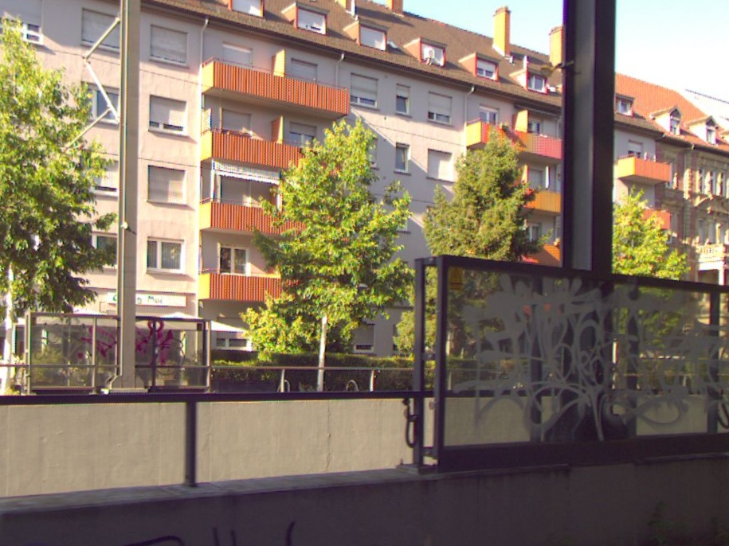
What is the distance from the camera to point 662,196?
185 feet

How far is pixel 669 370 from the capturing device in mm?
5857

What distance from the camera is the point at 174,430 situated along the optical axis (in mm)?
11915

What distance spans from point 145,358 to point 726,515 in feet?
27.4

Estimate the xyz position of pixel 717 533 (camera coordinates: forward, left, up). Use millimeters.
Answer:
(6271, -2555, -1872)

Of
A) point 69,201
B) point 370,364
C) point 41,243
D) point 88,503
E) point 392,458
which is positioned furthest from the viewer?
point 370,364

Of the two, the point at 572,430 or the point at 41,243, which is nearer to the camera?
the point at 572,430

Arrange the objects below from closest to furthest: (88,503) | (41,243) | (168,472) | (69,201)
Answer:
(88,503) → (168,472) → (41,243) → (69,201)

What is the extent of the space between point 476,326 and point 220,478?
8693 mm

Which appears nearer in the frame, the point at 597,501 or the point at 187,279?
the point at 597,501

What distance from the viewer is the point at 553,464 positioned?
5227 mm

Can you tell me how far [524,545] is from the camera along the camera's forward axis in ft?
15.9

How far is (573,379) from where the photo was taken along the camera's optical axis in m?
5.23

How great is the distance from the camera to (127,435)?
11364 mm

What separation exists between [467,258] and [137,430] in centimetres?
2598

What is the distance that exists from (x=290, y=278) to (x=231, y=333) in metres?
9.73

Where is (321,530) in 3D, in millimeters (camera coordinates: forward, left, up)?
(3993, 221, -1274)

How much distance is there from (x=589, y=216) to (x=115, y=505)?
331 inches

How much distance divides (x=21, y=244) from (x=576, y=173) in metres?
16.8

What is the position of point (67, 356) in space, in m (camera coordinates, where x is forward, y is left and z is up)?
(11.19, 4.45, -1.19)

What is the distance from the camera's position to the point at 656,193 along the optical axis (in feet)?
183

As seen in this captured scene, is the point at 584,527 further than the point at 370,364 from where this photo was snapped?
No

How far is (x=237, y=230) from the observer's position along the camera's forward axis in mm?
33746
